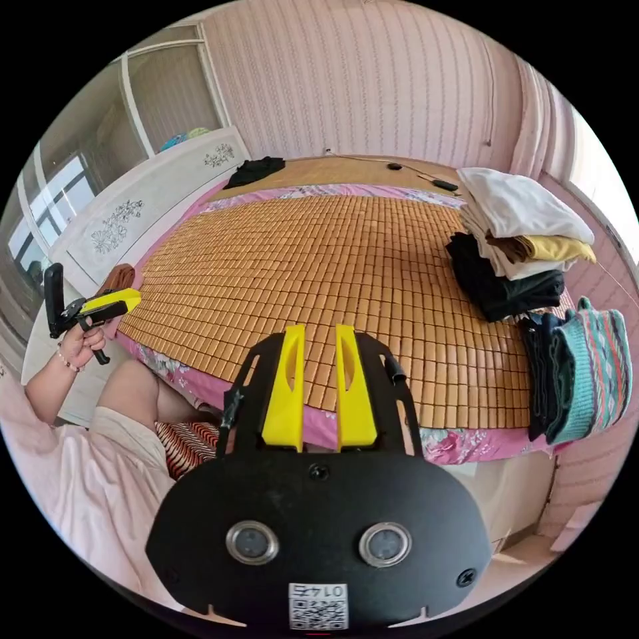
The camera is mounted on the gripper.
1. Does pixel 182,182 fall at a range of less than 60 centimeters from the camera? Yes or no?
No
2. Not the pixel distance, the real one: how far is pixel 329,378 from pixel 299,286? No need to be exact. Reply in plain English.
Roughly 22 centimeters in a straight line.
3. Out of pixel 329,378 and pixel 308,277, which is closer in? Reply in plain English.
Pixel 329,378 is nearer the lens.
4. Give the depth of pixel 246,174 relative to the camera. No need to be exact. Reply in plain English.
Roughly 102 centimeters from the viewpoint.
